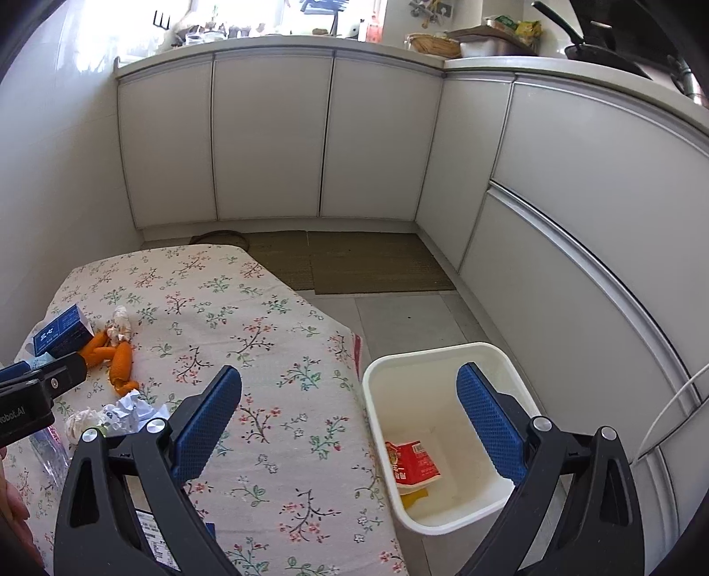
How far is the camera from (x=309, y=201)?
3.263 ft

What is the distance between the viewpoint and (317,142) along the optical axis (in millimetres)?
848

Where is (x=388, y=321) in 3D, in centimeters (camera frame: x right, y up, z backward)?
(11.3, -7.9, -77.0)

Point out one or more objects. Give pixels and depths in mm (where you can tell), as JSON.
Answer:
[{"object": "white bin", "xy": [447, 517]}, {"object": "red packet", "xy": [411, 464], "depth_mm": 416}]

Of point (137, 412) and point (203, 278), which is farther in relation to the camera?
point (203, 278)

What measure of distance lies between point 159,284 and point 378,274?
2.287 ft

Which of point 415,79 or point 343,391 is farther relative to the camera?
point 415,79

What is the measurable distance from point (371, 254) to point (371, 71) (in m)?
0.686

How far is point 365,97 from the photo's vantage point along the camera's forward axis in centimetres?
76.3

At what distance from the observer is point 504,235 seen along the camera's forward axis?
60.6 cm

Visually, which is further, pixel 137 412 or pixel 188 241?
pixel 188 241

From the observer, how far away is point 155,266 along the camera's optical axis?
41.0 cm

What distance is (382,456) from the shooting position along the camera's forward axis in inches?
9.30

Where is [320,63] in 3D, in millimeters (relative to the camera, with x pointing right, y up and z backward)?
(-93, 752, -656)

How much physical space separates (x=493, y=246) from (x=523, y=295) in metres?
0.167

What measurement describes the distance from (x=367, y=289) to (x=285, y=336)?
1.773ft

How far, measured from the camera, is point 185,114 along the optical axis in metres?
0.663

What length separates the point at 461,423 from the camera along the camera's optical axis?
1.399ft
